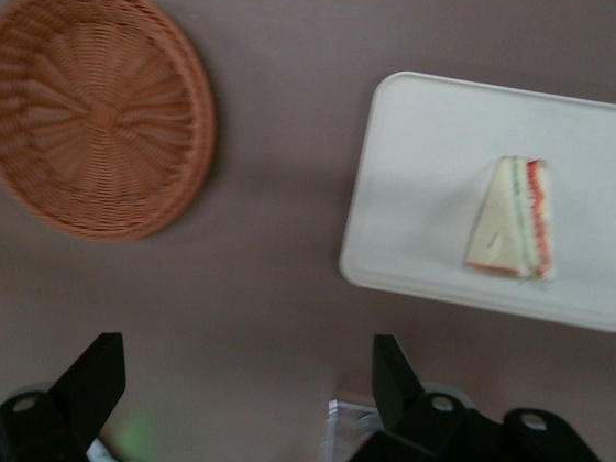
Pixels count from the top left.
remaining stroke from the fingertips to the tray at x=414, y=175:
35.5 centimeters
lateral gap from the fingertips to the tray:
right by 17.0 centimeters
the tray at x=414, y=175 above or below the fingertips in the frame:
above
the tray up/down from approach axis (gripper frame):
up by 2.8 centimeters
